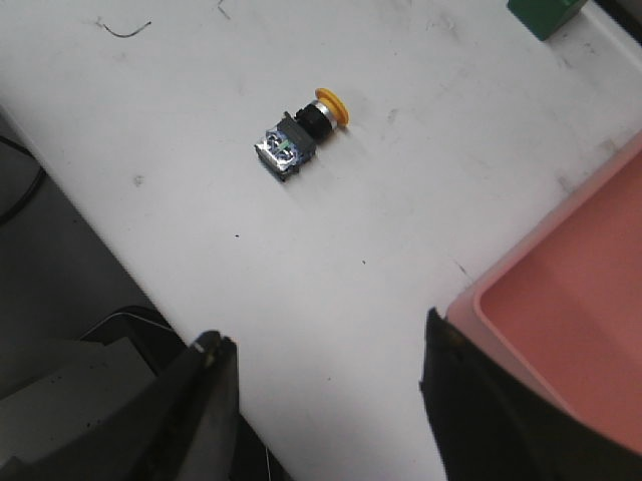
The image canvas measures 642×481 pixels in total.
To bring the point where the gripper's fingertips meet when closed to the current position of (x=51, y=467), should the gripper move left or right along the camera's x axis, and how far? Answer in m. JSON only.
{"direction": "left", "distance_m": 0.037}

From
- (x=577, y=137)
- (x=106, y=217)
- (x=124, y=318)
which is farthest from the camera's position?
(x=124, y=318)

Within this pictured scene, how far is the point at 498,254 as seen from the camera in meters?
0.405

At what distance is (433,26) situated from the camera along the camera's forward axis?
0.453m

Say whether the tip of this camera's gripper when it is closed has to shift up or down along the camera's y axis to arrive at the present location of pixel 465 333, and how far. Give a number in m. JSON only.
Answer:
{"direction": "down", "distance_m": 0.042}

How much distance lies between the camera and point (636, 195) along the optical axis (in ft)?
1.366

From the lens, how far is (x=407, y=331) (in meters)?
0.389

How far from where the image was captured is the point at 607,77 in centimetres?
44.6

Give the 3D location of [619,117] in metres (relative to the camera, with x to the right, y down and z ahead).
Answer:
(0.264, -0.098, 0.437)

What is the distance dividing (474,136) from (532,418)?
387 millimetres

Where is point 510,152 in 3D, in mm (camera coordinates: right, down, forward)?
(165, -65, 427)

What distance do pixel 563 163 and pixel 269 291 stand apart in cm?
27.2

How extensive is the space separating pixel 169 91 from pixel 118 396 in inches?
20.93

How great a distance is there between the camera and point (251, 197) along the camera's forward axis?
1.347 ft

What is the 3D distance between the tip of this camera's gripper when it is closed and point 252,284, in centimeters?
28.3

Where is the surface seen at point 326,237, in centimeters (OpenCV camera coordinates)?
(0.7, 0.8, 40.5)

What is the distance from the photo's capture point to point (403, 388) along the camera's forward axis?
1.245ft

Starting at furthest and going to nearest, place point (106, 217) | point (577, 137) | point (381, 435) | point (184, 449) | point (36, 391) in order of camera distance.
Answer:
point (36, 391), point (577, 137), point (106, 217), point (381, 435), point (184, 449)

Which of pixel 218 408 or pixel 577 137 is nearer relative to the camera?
pixel 218 408

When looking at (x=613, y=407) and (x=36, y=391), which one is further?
(x=36, y=391)

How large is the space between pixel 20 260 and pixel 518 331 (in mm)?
1097

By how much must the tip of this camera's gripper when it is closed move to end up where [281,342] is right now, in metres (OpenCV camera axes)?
(-0.031, 0.056, 0.268)

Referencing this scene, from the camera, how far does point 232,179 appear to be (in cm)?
41.3

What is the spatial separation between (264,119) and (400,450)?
0.287 meters

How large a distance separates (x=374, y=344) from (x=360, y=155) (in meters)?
0.158

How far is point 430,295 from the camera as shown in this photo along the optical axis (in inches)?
15.61
